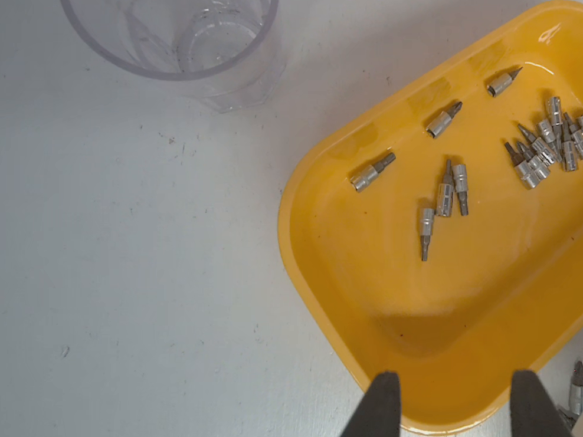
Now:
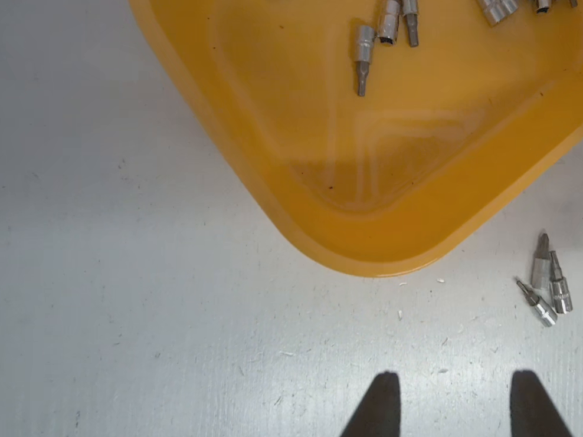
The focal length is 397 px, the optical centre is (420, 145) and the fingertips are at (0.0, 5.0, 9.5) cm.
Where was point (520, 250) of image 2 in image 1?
[562, 382]
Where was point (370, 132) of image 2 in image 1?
[431, 288]
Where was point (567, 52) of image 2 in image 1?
out of view
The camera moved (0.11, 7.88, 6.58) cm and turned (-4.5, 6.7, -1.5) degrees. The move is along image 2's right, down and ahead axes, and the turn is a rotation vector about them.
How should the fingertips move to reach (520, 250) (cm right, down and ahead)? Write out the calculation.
In image 1: (562, 382)
Lens distortion: small, but non-square pixels can throw off triangulation
Estimated depth ≈ 26.0 cm
Right of the camera ≈ 6.5 cm
Down from the camera ≈ 6.5 cm
Offset = (right, down, depth) - fingertips = (6.5, 6.5, 26.0) - (0.0, 5.0, 9.5) = (6.5, 1.5, 16.5) cm
Between the fingers? no
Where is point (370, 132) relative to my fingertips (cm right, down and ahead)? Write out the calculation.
In image 1: (431, 288)
Lens distortion: small, but non-square pixels can throw off triangulation
Estimated depth ≈ 22.2 cm
Right of the camera = (x - centre x) × depth / focal length = (370 - 420) × 22.2 / 397 = -2.8 cm
Down from the camera = (y - centre y) × depth / focal length = (132 - 145) × 22.2 / 397 = -0.7 cm
Offset = (right, down, depth) - fingertips = (-2.8, -0.7, 22.2) - (0.0, 5.0, 9.5) = (-2.8, -5.7, 12.7) cm
Between the fingers? no
